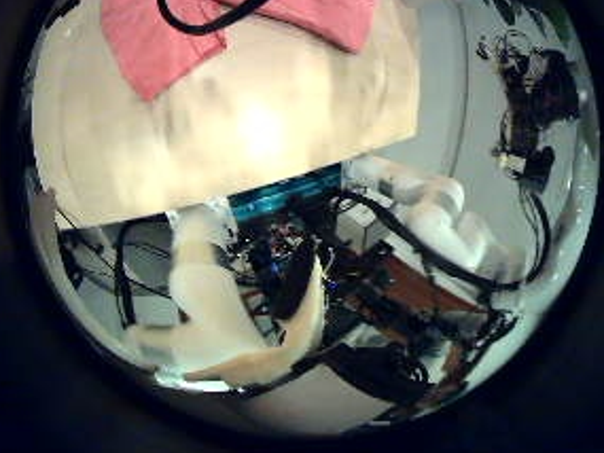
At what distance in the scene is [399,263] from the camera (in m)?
1.438

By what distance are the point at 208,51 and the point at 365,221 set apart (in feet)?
4.042

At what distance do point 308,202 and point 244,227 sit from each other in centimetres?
18.7

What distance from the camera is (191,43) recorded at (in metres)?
0.086

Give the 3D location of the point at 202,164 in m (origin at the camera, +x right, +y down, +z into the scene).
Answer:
(-0.164, -0.085, 0.225)

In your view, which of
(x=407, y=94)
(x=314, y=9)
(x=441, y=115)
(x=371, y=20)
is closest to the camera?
(x=314, y=9)

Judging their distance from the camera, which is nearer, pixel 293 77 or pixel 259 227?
pixel 293 77

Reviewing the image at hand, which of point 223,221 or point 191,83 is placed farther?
point 223,221

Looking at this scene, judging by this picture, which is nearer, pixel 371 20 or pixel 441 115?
pixel 371 20

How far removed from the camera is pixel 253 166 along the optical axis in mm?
270

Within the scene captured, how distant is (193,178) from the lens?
0.770ft

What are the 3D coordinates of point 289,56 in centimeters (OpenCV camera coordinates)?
(-2.6, -26.7, 15.7)

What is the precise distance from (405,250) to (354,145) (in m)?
1.396

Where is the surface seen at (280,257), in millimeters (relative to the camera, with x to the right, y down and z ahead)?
(-78, 118, 643)

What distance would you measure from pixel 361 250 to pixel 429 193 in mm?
1126

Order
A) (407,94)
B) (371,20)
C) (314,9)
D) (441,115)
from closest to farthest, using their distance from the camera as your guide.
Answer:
(314,9), (371,20), (407,94), (441,115)

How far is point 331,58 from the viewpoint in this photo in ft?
0.606

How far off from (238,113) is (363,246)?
50.73 inches

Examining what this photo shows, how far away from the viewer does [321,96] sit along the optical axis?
235 millimetres

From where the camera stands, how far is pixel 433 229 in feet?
0.799

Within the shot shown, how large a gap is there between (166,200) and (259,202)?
20.4 cm

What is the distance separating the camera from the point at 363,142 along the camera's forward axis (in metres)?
0.374

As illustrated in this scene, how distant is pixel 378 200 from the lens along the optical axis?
4.102 feet
